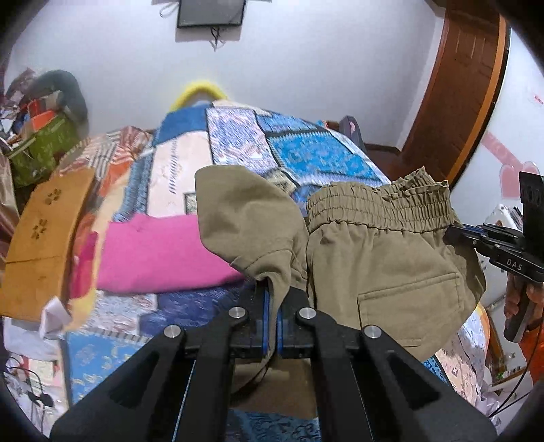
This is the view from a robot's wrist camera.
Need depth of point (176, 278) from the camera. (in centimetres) 27.1cm
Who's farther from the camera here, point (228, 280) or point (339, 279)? point (228, 280)
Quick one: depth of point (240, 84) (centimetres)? 122.3cm
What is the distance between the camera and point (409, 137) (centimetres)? 186.2cm
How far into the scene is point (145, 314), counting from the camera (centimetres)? 20.3cm
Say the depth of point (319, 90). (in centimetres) 140.3cm
